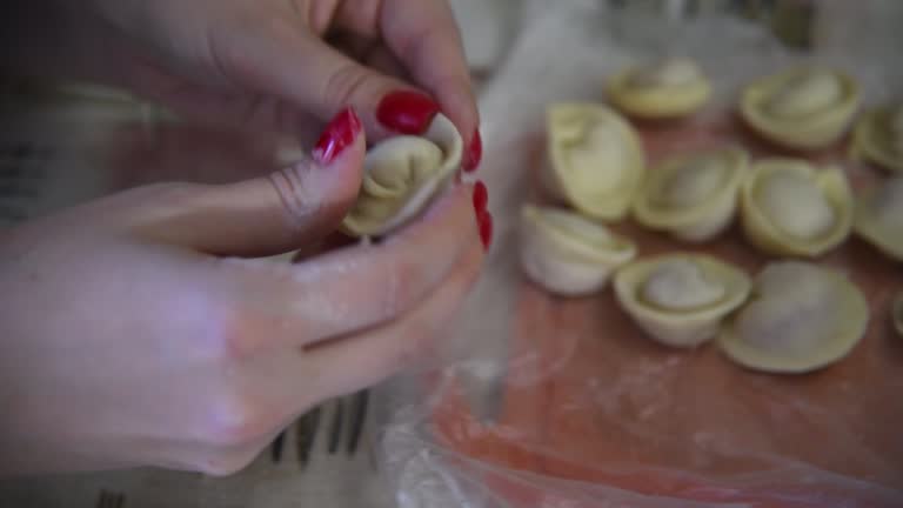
**Question:** From where this photo was taken, how far away is the point at (205, 236)? Roughly is fine.
**Answer:** 0.27 m

**Question:** Could you estimate how much farther the point at (883, 21) is from the camera than the point at (25, 349)? Roughly is fine.
**Answer:** 0.21 m

**Question:** Quick one: depth of the uncooked dumpling at (796, 320)? Roughly is fine.
**Answer:** 0.35 m

**Question:** Give the depth of the point at (663, 422) relative to the camera. Roughly is fine.
**Answer:** 0.34 m

**Question:** How far is the uncooked dumpling at (796, 320) away from the point at (663, 422)? Roughly is fine.
**Answer:** 0.05 m

